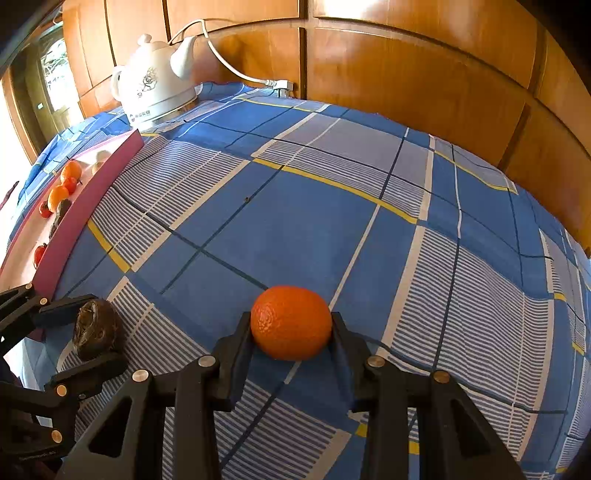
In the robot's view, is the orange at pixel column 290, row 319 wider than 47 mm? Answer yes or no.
No.
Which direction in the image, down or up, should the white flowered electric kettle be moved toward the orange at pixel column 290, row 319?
Down.
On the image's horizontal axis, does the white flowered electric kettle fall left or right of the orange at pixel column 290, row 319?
Left.
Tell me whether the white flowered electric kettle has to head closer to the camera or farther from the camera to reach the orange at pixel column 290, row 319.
Closer.
